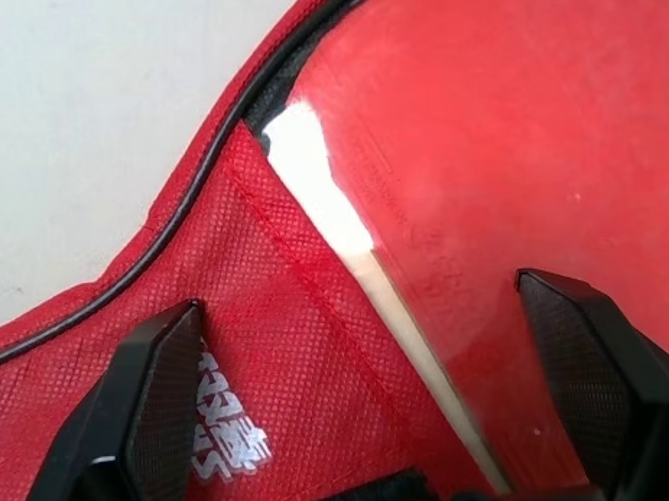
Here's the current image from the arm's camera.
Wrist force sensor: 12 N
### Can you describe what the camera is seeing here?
A smooth, shiny red surface with a pale edge, which looks like a table tennis paddle, sits by a red mesh-like fabric case with black piping and white lettering. Two dark gripper fingers reach in from the lower part of the view. The surface behind them is plain and light grey.

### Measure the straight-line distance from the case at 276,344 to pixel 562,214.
3.2 in

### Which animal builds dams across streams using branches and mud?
Beavers build dams across streams with branches and mud.

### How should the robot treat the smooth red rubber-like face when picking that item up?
Grip gently and avoid scratching it

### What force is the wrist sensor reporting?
The wrist sensor is reporting 12 N.

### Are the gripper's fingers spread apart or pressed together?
Spread apart

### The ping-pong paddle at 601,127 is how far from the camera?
5.9 in

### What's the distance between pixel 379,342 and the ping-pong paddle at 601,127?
3.3 in

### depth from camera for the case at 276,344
5.5 in

